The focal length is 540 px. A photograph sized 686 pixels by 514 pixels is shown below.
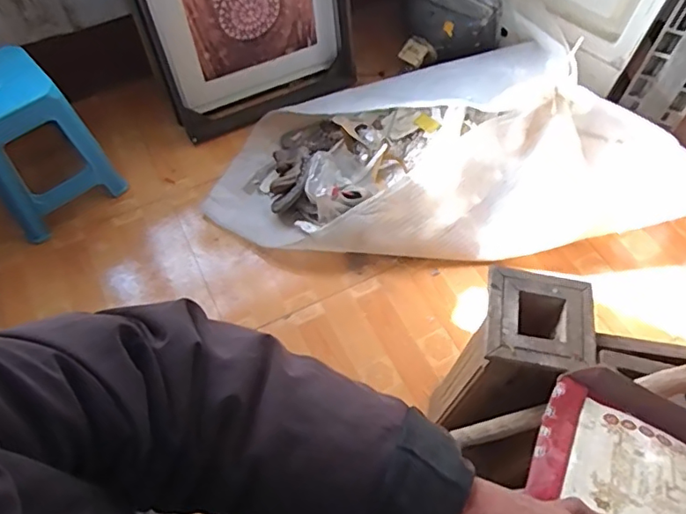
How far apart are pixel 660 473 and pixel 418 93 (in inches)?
63.54

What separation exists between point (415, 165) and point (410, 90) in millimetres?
317

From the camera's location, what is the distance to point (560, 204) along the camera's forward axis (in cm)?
183.1

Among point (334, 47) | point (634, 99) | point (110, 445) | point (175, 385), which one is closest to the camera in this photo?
point (110, 445)

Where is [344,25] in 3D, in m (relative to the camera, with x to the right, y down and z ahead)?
(0.006, -0.904, 2.105)

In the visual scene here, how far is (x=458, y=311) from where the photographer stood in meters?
1.717

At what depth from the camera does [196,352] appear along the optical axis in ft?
1.208

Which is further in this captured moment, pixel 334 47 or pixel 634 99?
pixel 334 47

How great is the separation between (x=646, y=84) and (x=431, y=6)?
2.656 feet

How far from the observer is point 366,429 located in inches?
15.14

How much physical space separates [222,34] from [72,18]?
20.57 inches

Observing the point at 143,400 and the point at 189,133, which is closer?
the point at 143,400

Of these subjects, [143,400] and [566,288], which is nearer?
[143,400]

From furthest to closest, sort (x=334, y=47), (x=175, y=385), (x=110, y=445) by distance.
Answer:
(x=334, y=47) > (x=175, y=385) > (x=110, y=445)

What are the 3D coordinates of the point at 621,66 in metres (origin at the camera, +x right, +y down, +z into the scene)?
(1.000, -0.686, 1.977)

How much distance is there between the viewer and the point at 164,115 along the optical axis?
6.702ft

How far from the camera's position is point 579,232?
1841 millimetres

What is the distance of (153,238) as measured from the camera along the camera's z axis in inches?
73.61

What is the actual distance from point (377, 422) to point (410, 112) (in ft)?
5.500

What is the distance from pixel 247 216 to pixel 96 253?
0.534 metres

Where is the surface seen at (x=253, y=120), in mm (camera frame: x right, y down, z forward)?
(-359, -546, 2141)

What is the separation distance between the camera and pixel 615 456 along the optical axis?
1.841ft

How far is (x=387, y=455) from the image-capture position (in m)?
0.380
